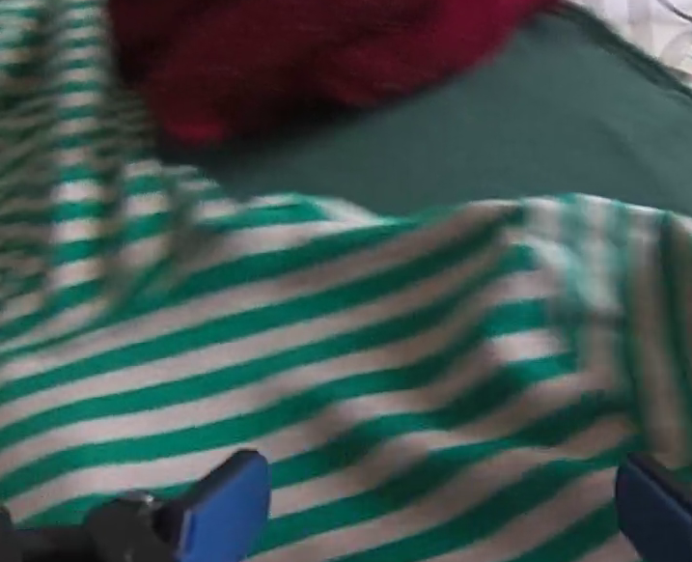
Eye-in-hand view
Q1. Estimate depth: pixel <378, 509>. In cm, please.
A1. Close to 19 cm.

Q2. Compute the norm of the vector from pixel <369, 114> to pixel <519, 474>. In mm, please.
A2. Looks like 185 mm.

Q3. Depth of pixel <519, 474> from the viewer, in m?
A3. 0.18 m or so.

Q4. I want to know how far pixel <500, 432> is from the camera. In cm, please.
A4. Approximately 20 cm.

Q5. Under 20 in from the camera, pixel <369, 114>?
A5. Yes

